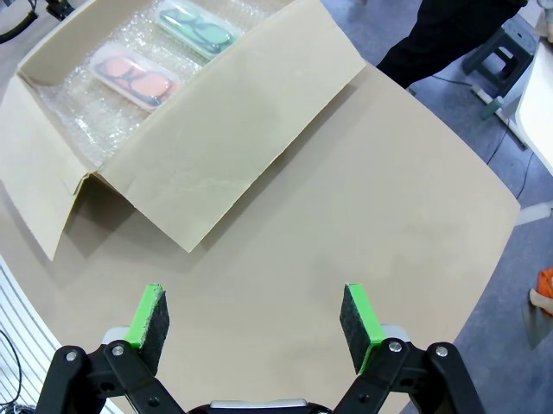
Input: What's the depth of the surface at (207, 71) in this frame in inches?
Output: That's 11.8 in.
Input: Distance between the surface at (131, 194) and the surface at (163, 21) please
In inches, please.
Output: ~11.9 in
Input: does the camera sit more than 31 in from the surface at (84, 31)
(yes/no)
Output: no
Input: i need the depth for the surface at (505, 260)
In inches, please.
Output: It's 49.6 in away.
